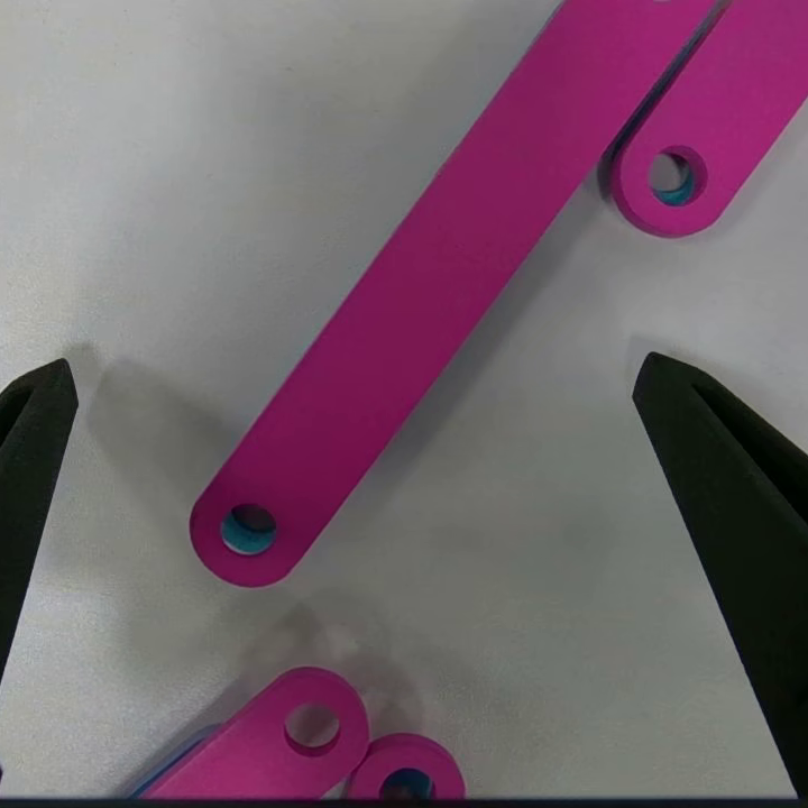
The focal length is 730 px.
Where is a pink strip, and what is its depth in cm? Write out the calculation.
Pixel: (590, 69)
Endpoints: (392, 233), (489, 305)
Apparent size = √((489 - 392)² + (305 - 233)²) = 121 px
True size ≈ 2.0 cm
Distance = focal length · true size / apparent size = 730 · 2.0 / 121 = 12.1 cm
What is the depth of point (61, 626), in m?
0.135
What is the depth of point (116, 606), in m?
0.135
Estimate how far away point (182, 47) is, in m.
0.133
